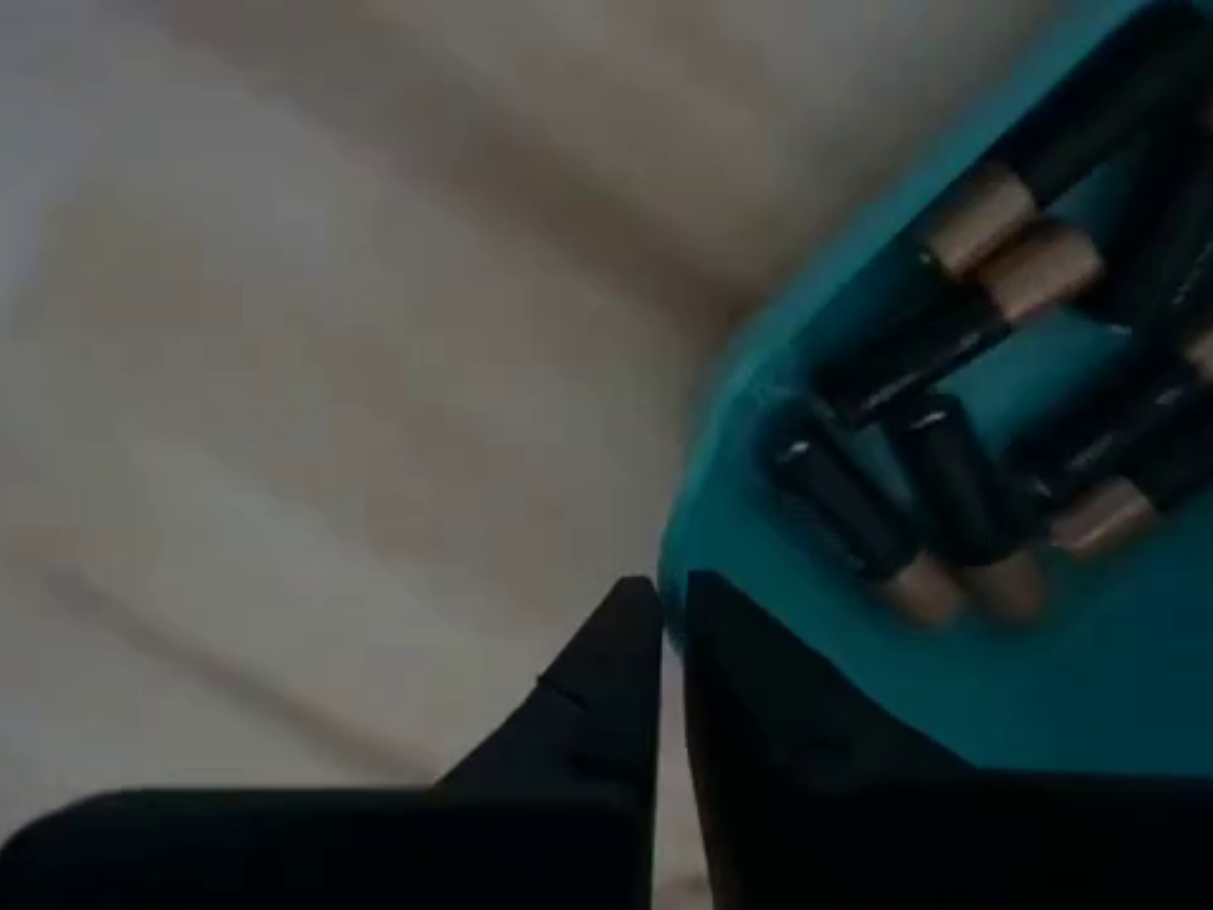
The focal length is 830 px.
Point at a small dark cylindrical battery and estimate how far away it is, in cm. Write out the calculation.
Pixel: (966, 496)
Opposite edges: (937, 527), (1012, 490)
Apparent span = √((1012 - 937)² + (527 - 490)²) = 84 px
Actual span ≈ 1.6 cm
Depth = focal length · actual span / apparent span = 830 · 1.6 / 84 = 15.8 cm
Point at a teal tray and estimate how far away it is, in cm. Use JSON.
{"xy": [1191, 671], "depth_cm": 15.3}
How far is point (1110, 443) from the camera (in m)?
0.15
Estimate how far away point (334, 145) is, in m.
0.14
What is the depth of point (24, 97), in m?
0.14
